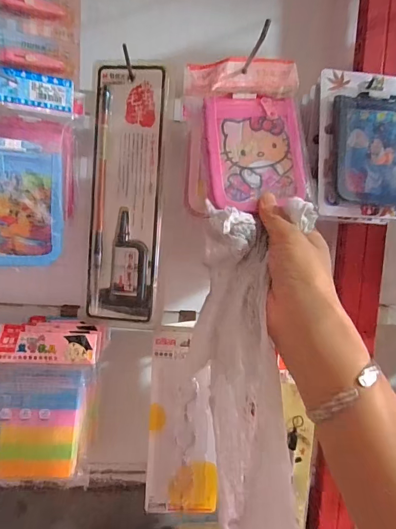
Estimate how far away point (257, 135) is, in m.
0.331
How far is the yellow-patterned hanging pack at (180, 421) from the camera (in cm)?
45.1
